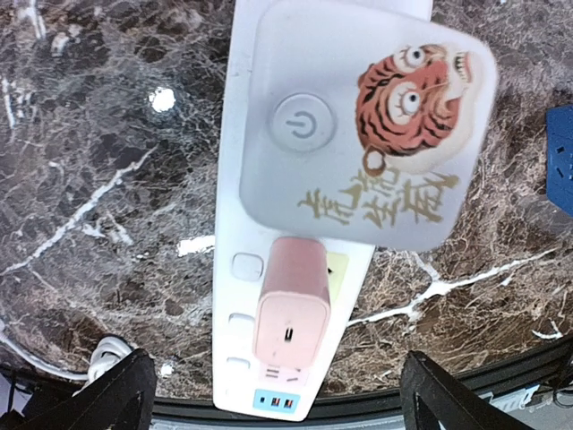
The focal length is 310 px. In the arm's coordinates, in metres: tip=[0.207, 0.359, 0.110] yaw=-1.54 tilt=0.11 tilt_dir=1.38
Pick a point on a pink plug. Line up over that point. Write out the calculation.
Pink plug: pixel (293, 311)
Going straight down, the gripper lands at: (284, 331)
Error right in the picture: about 0.003 m
Error up in the picture: about 0.011 m
Picture right, in the arm's axes = (cos(yaw), sin(yaw)) = (cos(-1.54), sin(-1.54)) = (0.031, -1.000)
Picture up, in the arm's axes = (-sin(yaw), cos(yaw)) = (1.000, 0.031)
Move = error right * picture right + error up * picture up = 0.003 * (0.031, -1.000) + 0.011 * (1.000, 0.031) = (0.011, -0.003) m
Goal = tip + move = (0.207, 0.359) + (0.011, -0.003) = (0.218, 0.356) m
Length of the move = sqrt(0.011^2 + (-0.003)^2) = 0.011 m
Lined up before moving (within 0.02 m)? 0.011 < 0.02, so yes
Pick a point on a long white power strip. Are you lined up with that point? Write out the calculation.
Long white power strip: pixel (247, 387)
Going straight down, the gripper lands at: (284, 331)
Error right in the picture: about -0.030 m
Error up in the picture: about -0.110 m
Picture right, in the arm's axes = (cos(yaw), sin(yaw)) = (cos(-1.54), sin(-1.54)) = (0.031, -1.000)
Picture up, in the arm's axes = (-sin(yaw), cos(yaw)) = (1.000, 0.031)
Move = error right * picture right + error up * picture up = -0.030 * (0.031, -1.000) + (-0.110) * (1.000, 0.031) = (-0.111, 0.027) m
Goal = tip + move = (0.207, 0.359) + (-0.111, 0.027) = (0.096, 0.386) m
Length of the move = sqrt((-0.111)^2 + 0.027^2) = 0.114 m
Lined up (within 0.02 m)? 0.114 >= 0.02, so no
